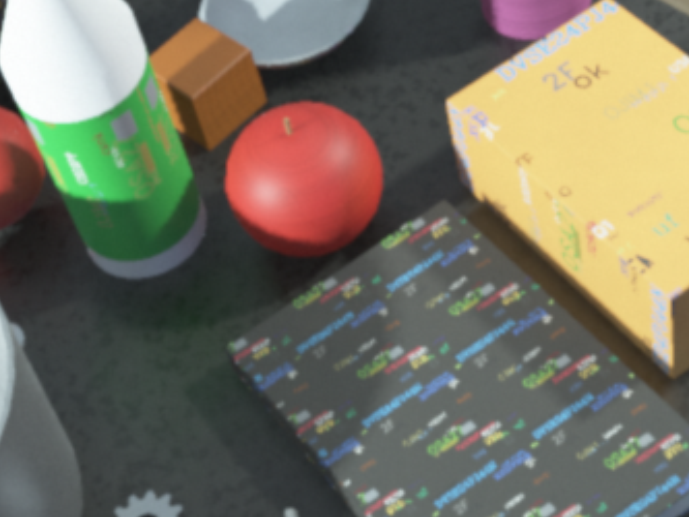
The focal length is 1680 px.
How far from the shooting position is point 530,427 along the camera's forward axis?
30.68 inches

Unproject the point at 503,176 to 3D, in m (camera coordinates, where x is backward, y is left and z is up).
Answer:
(-0.840, -0.077, 0.040)

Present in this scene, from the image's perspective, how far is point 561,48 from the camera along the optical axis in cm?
85.3

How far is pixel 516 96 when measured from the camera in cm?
84.0

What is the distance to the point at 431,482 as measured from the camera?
0.770 metres

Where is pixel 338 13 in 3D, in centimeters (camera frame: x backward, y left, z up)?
(-98.2, 0.4, 14.3)

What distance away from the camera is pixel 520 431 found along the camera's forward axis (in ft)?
2.555

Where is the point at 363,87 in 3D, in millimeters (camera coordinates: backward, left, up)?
(-950, -10, 96)

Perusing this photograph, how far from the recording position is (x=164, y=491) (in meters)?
0.812

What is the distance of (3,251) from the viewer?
0.923m

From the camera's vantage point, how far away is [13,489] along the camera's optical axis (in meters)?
0.726

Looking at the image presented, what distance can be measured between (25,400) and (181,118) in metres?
0.251

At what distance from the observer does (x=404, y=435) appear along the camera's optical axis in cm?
78.7
